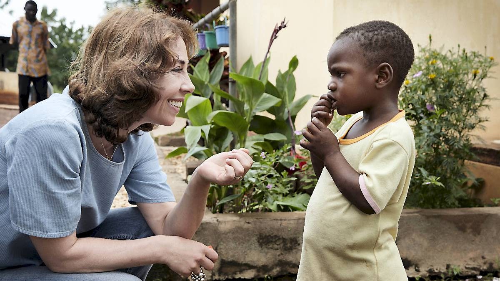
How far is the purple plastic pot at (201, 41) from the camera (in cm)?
494.1
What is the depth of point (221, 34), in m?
4.277
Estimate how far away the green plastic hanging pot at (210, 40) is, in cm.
471.5
